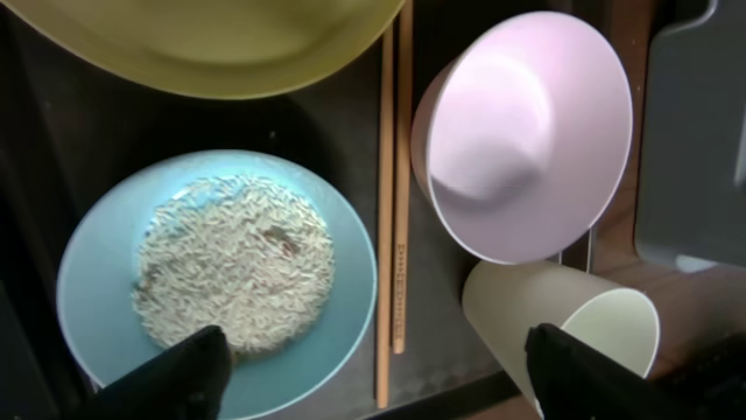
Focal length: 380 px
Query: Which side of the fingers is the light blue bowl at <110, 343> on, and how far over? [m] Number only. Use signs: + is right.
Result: -0.114
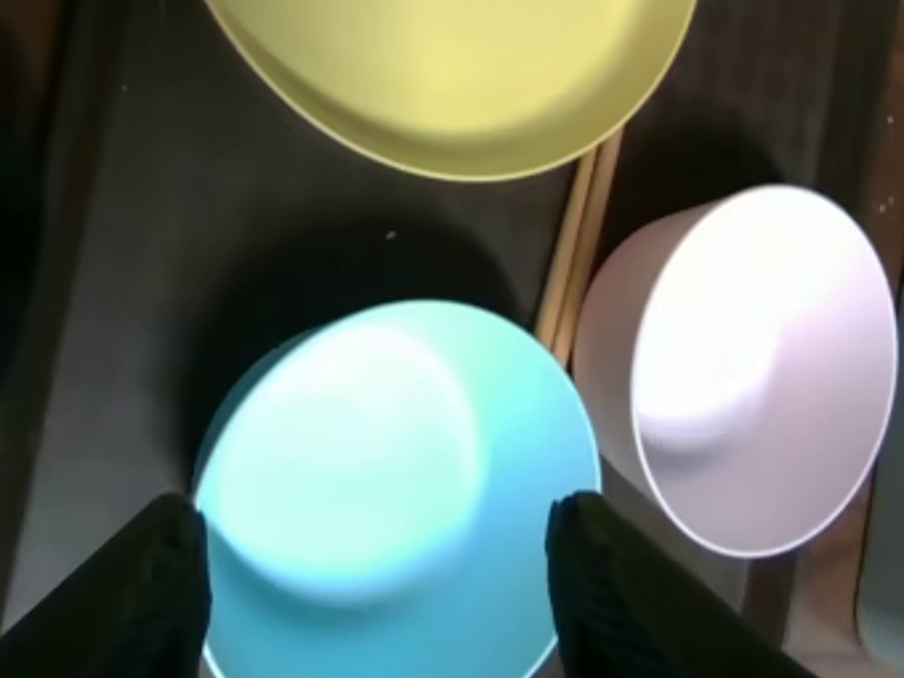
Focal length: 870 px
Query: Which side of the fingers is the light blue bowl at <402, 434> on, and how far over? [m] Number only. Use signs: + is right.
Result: +0.010
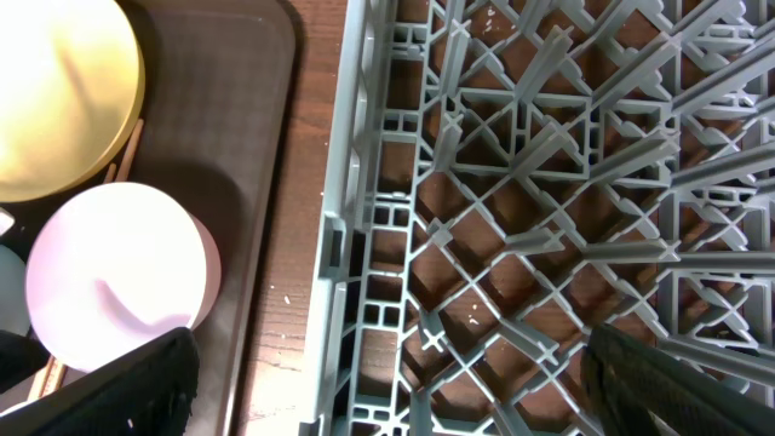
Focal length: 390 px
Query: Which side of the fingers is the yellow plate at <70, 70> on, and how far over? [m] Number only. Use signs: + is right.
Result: -0.254
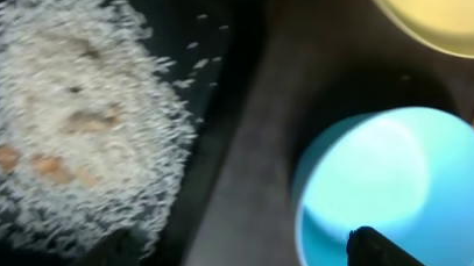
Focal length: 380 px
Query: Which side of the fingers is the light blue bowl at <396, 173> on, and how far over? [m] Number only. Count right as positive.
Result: +0.102
